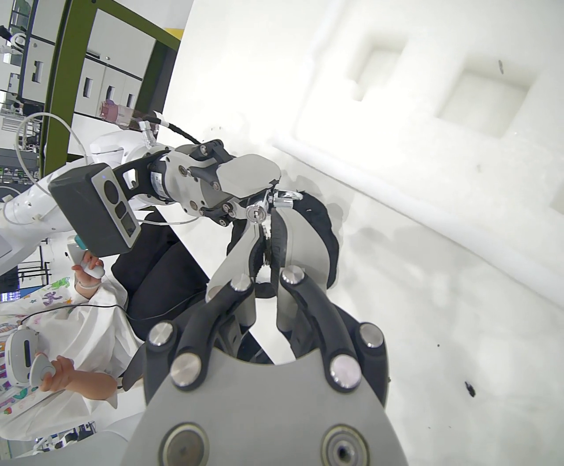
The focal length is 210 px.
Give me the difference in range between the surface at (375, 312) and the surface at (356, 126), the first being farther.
Approximately 35 mm.
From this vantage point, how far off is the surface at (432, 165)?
It's about 157 mm away.
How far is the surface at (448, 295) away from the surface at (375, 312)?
Estimated: 72 mm.
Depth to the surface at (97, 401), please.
It's about 626 mm away.
